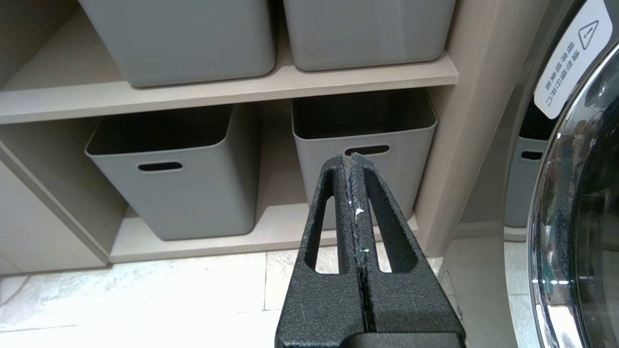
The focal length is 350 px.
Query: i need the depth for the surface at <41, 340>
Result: 28.8 inches
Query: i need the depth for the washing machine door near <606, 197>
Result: 11.9 inches
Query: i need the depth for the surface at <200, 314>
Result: 29.4 inches
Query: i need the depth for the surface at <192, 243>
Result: 32.6 inches
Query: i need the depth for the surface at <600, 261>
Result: 12.6 inches
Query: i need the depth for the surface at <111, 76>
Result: 22.5 inches
